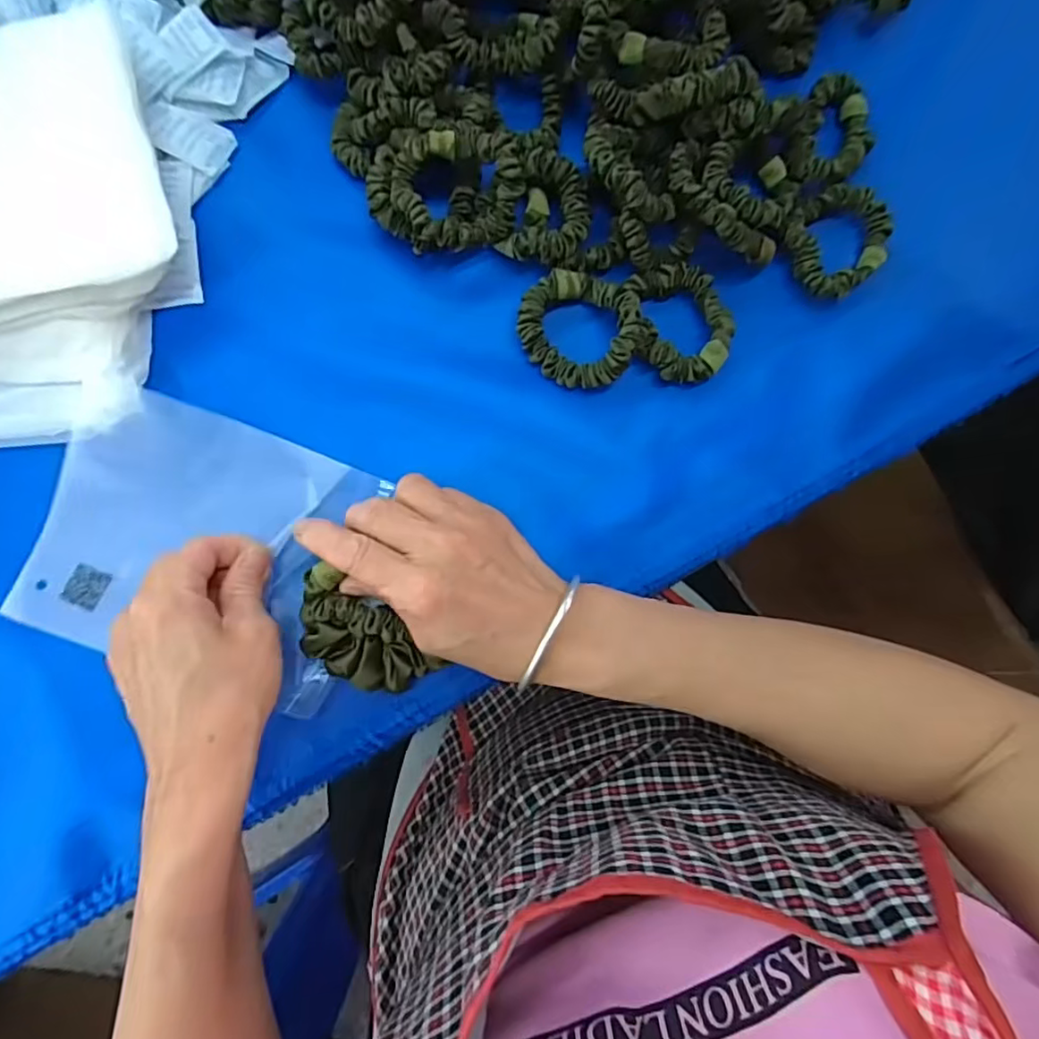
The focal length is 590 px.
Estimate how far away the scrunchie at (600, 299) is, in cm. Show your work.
Edge pixels: (516, 328), (652, 328)
Actual size ≈ 7.6 cm
Size in the image = 652 - 516 = 136 px
Distance from the camera = focal length × actual size / size in the image = 590 × 7.6 / 136 = 33.0 cm
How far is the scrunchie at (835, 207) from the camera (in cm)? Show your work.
Edge pixels: (836, 183), (836, 299)
Actual size ≈ 6.9 cm
Size in the image = 299 - 183 = 116 px
Distance from the camera = focal length × actual size / size in the image = 590 × 6.9 / 116 = 35.1 cm
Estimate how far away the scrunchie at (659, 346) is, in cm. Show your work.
Edge pixels: (685, 265), (685, 384)
Actual size ≈ 6.8 cm
Size in the image = 384 - 265 = 119 px
Distance from the camera = focal length × actual size / size in the image = 590 × 6.8 / 119 = 33.7 cm
